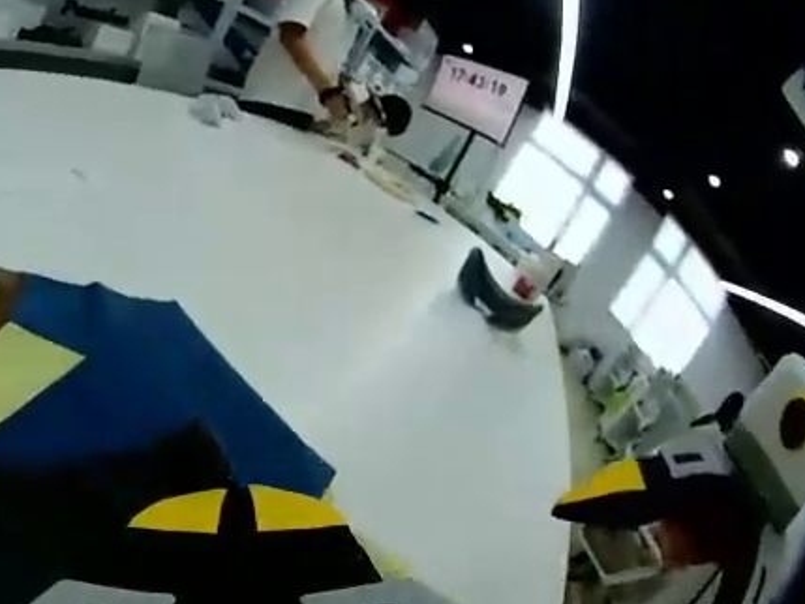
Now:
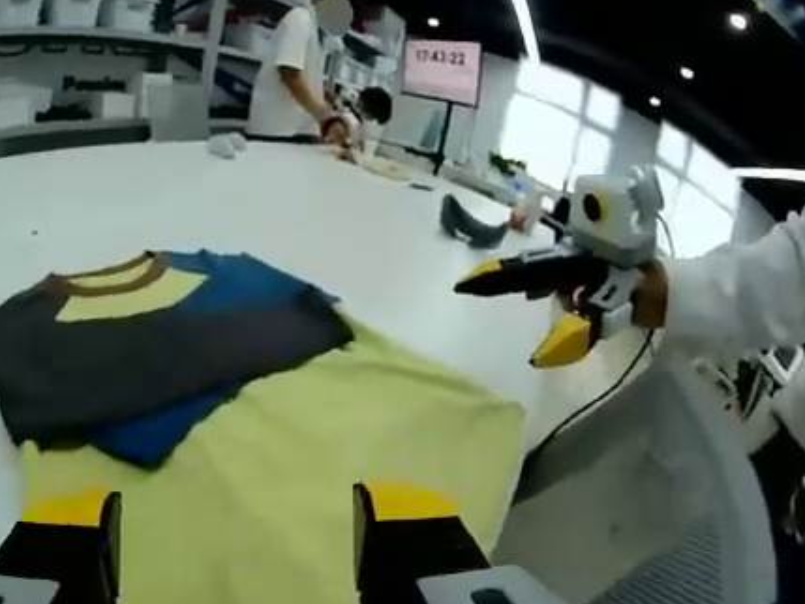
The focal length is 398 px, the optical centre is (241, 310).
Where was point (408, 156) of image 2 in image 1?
[411, 174]
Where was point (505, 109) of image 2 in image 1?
[513, 154]
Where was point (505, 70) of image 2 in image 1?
[526, 118]
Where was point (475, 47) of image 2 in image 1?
[522, 83]
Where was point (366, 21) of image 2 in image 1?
[402, 26]
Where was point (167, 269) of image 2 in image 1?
[6, 325]
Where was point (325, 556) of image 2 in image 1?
out of view
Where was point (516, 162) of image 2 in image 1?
[513, 209]
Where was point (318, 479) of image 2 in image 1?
out of view
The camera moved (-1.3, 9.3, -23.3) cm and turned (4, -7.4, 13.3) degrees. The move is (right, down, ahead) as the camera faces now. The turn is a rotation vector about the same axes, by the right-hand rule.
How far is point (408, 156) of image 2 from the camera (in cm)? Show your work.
In image 1: (411, 174)
Lens distortion: too large to triangulate
Depth ≈ 193.6 cm
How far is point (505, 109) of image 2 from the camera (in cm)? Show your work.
In image 1: (513, 154)
Lens distortion: too large to triangulate
Depth ≈ 396.8 cm
